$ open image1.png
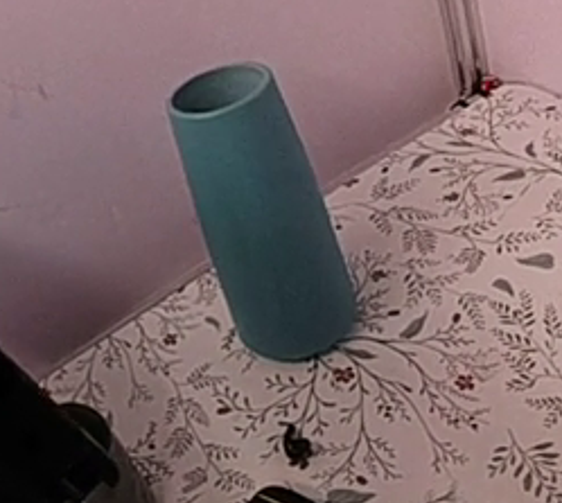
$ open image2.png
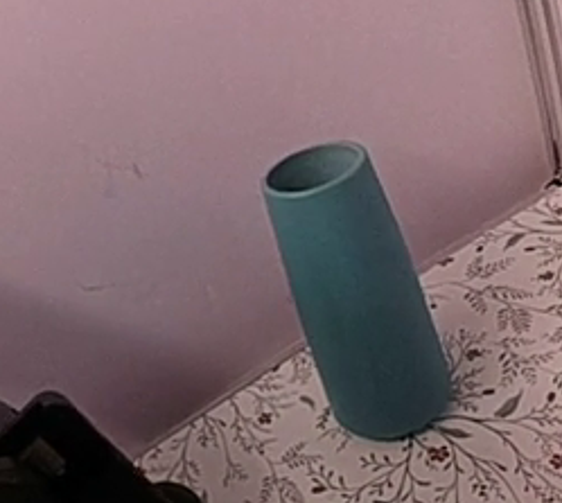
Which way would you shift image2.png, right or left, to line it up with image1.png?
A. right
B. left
B. left
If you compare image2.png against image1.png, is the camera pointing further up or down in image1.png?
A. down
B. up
A. down
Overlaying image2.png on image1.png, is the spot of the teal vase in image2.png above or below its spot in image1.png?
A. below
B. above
A. below
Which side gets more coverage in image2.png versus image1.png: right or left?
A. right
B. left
B. left
